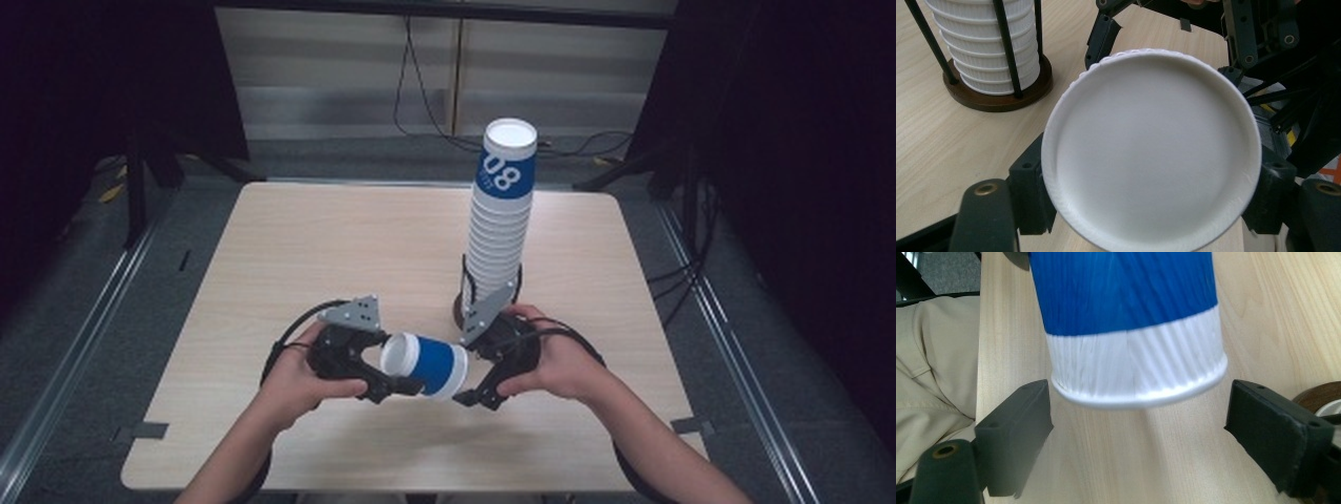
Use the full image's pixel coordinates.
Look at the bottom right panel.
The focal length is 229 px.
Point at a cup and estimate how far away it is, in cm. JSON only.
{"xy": [1132, 330], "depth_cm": 6.4}
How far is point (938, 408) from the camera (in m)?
0.296
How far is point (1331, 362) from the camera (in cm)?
18.7
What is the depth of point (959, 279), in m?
1.043
